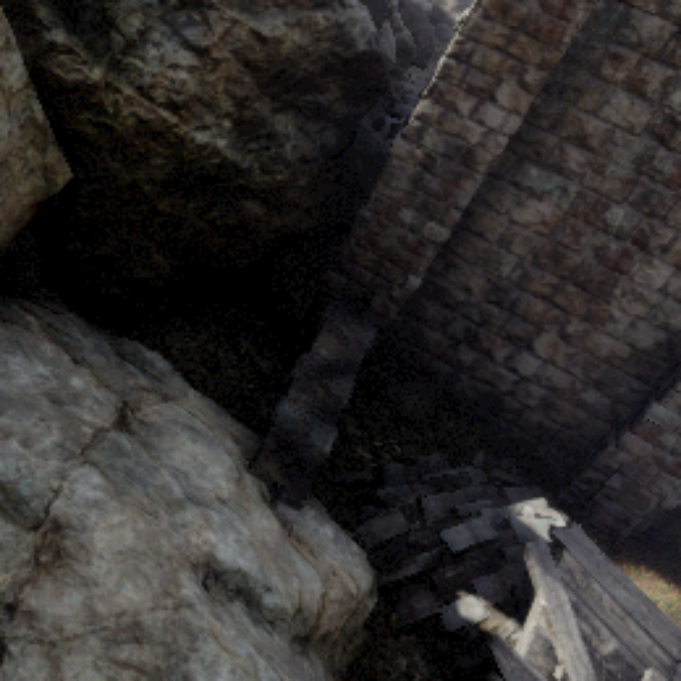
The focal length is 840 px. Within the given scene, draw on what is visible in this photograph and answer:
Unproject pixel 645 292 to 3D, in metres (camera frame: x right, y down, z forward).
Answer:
(4.17, -0.78, 13.06)

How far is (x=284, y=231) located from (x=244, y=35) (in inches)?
142

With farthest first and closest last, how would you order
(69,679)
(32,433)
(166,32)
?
(166,32)
(32,433)
(69,679)

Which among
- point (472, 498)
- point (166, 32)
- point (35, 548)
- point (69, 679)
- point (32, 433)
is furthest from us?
point (472, 498)

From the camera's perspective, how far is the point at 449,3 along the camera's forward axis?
35.8m

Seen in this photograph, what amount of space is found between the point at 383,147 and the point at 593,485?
633 cm

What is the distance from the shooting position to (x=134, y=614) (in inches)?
306

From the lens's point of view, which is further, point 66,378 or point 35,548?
point 66,378

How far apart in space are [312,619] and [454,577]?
2931 mm

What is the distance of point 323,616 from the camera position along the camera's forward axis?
32.0ft

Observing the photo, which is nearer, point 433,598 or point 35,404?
point 35,404

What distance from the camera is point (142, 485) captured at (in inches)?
360

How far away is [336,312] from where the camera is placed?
13550 mm

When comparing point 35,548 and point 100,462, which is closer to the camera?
point 35,548

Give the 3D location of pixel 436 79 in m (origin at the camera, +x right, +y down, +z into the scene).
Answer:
(1.24, -3.60, 11.63)

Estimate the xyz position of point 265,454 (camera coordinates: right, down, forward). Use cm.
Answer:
(-102, 139, 1080)

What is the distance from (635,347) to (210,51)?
7601 millimetres

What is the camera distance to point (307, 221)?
1396cm

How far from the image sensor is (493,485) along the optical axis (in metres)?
13.6

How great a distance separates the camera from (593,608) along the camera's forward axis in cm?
1162

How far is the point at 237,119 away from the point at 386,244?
3102 mm

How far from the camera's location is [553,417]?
1474 centimetres

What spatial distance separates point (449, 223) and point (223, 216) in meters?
3.42
